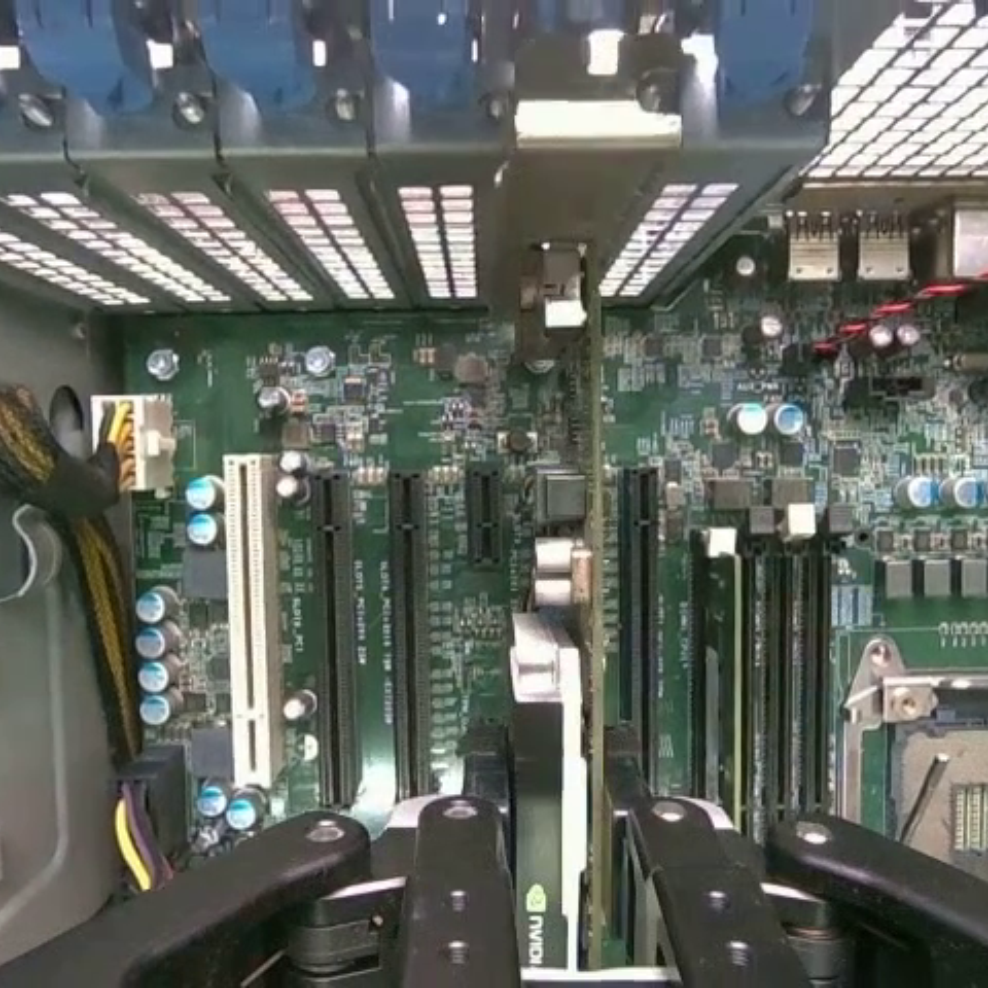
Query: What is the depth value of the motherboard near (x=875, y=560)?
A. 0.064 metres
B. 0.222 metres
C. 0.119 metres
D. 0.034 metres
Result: B.
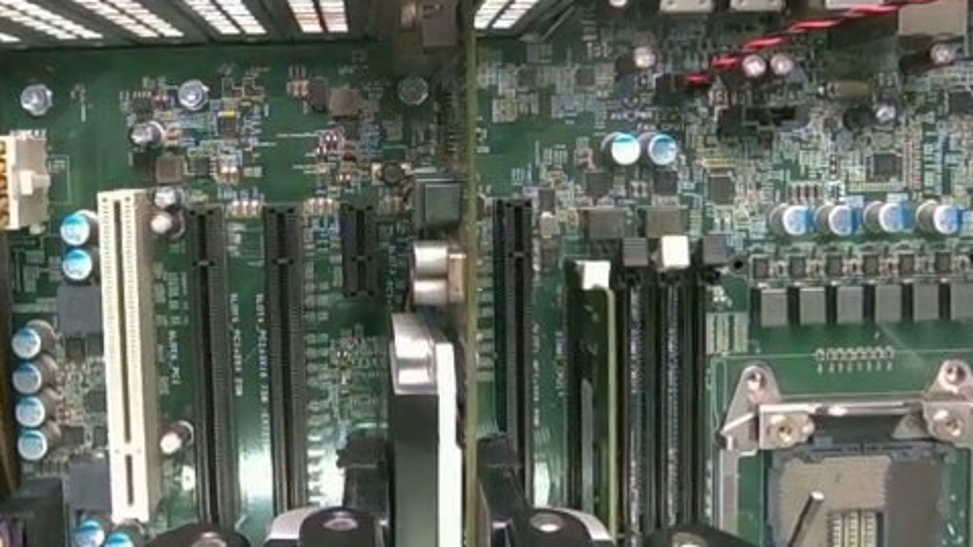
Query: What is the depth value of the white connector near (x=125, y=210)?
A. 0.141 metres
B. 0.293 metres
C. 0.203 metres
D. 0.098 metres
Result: C.
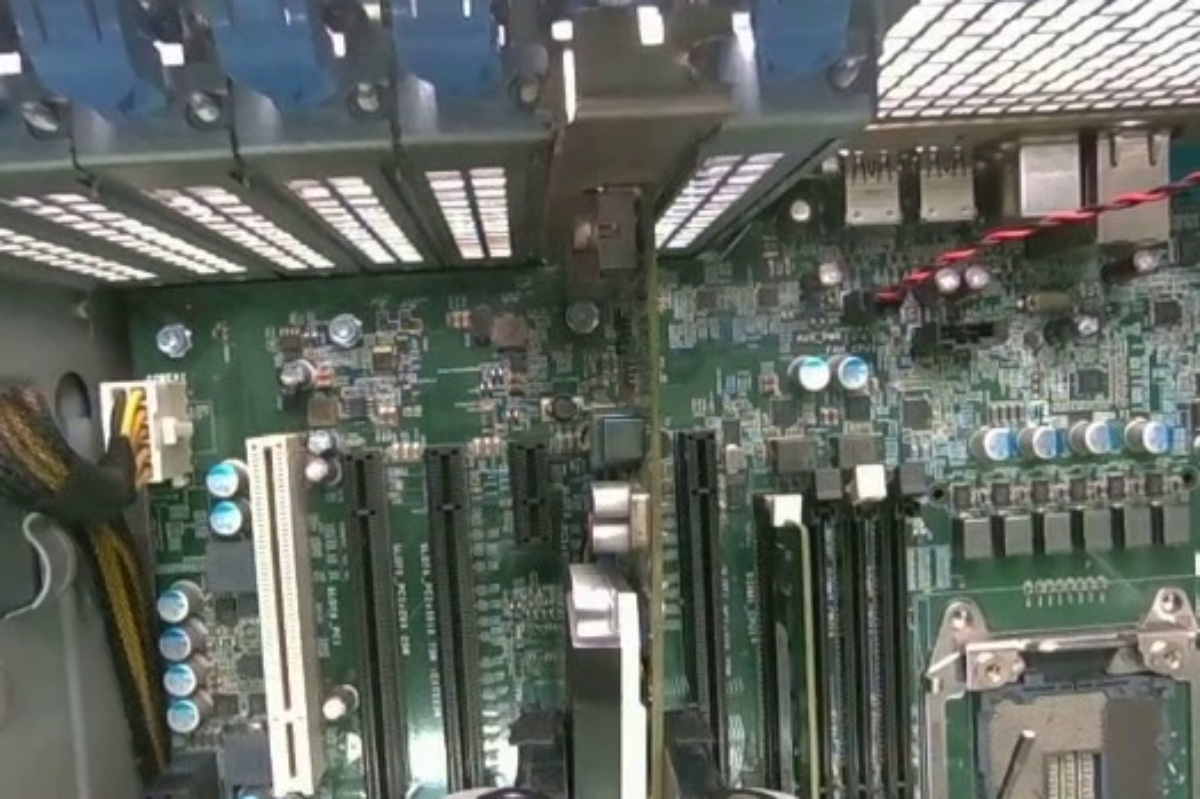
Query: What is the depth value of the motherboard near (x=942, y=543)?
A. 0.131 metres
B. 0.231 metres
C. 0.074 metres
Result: B.
